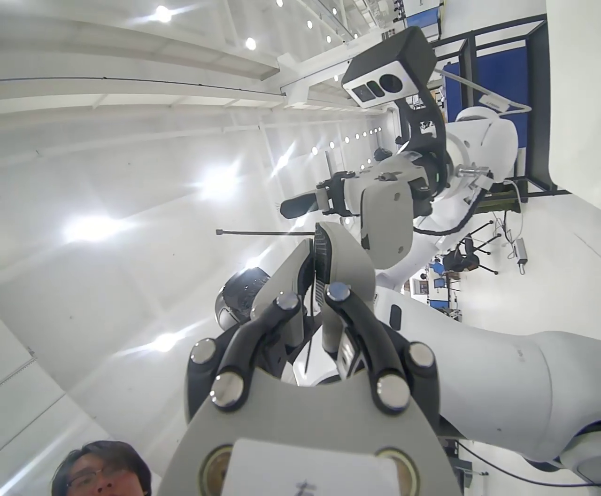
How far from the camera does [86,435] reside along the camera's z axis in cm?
338.1

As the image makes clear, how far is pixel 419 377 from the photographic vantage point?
6.6 cm

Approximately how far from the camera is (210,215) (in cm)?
400.1

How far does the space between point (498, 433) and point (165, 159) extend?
14.265 feet

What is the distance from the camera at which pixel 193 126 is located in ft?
12.184

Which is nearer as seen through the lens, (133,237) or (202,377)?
(202,377)

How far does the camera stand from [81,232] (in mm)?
2882

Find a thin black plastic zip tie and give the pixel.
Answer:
[262, 232]

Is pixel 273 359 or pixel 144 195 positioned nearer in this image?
pixel 273 359

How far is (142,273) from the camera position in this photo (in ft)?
11.261

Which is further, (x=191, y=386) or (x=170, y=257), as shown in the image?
(x=170, y=257)

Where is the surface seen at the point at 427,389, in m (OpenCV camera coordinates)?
(0.034, 0.043, 0.063)

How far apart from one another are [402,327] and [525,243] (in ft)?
8.619

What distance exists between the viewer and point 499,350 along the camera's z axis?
0.399 metres

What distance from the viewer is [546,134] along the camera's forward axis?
1.080 metres

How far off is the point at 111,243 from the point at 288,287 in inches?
166.67

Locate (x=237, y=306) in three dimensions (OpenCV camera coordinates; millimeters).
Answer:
(-170, 162, 528)

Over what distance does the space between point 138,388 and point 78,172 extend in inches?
143.61
